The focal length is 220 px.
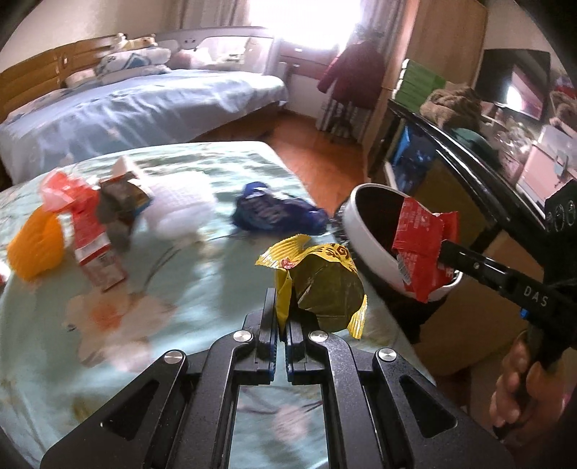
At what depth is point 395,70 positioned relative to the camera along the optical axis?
45.88 inches

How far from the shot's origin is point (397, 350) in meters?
0.174

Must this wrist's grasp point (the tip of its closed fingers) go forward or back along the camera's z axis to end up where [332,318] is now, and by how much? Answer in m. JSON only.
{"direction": "back", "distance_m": 0.029}

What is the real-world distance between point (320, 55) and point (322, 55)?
0.095 ft

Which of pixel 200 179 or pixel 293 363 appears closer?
pixel 293 363

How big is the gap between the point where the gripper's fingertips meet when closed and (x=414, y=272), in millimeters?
103

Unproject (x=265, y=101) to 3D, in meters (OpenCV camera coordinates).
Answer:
(-0.084, -0.904, 1.292)

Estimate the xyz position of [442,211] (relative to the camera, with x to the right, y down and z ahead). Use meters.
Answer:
(0.393, -0.062, 0.424)

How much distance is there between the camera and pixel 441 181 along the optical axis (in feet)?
1.455

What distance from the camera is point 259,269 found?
215mm

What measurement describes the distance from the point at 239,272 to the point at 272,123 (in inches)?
70.99

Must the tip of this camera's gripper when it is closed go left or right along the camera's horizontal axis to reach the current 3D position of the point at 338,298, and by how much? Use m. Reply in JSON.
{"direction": "right", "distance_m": 0.029}

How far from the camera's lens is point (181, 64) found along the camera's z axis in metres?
1.547

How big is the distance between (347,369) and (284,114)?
2.816m

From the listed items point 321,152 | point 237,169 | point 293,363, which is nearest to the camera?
point 293,363

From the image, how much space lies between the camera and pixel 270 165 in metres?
0.355

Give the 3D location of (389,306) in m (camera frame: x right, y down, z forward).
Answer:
(0.126, 0.078, 0.219)

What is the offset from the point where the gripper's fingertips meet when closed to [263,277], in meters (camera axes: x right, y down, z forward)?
(-0.014, 0.004, 0.079)

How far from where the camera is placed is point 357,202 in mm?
311

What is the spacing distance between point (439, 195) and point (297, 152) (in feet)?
4.412

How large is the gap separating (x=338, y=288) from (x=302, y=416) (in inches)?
4.37

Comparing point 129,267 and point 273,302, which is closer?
point 273,302

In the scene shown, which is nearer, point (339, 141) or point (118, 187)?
point (118, 187)

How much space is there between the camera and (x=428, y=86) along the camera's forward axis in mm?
958

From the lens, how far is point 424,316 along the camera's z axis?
22.1cm

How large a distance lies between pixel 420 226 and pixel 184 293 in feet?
0.673

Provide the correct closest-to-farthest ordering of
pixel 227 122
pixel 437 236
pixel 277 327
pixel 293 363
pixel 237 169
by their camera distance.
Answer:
pixel 293 363
pixel 277 327
pixel 437 236
pixel 237 169
pixel 227 122
